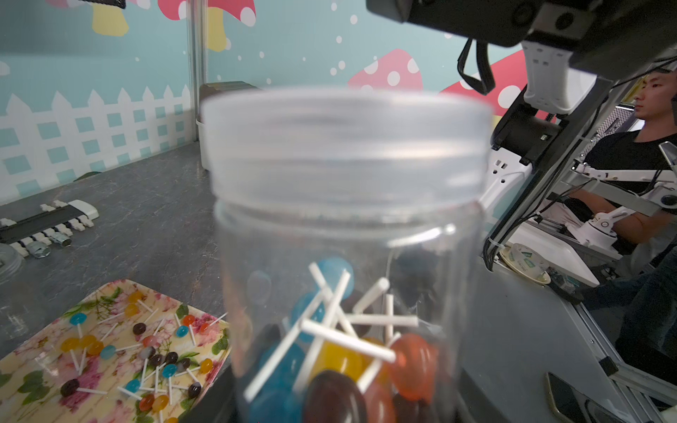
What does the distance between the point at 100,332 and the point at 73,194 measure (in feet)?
1.09

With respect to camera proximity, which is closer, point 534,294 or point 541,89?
point 541,89

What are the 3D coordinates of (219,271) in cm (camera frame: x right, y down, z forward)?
(-22.5, 11.5, 43.5)

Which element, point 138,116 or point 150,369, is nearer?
point 150,369

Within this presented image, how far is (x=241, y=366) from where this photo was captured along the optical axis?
0.07 m

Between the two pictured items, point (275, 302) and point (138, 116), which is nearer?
point (275, 302)

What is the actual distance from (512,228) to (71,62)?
3.585 feet

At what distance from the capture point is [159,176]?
59.7cm

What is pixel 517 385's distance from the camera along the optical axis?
425 millimetres

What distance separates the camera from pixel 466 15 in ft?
0.35

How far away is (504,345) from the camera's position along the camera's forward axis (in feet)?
1.60

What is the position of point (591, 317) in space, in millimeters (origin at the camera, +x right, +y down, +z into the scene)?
(677, 287, 640)

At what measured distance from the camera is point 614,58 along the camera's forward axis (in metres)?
0.09

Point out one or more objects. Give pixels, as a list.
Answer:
- clear plastic jar (348, 219)

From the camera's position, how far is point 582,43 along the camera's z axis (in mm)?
101

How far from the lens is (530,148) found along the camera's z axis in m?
0.36

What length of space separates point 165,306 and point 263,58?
2.079 ft

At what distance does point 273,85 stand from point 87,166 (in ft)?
1.61
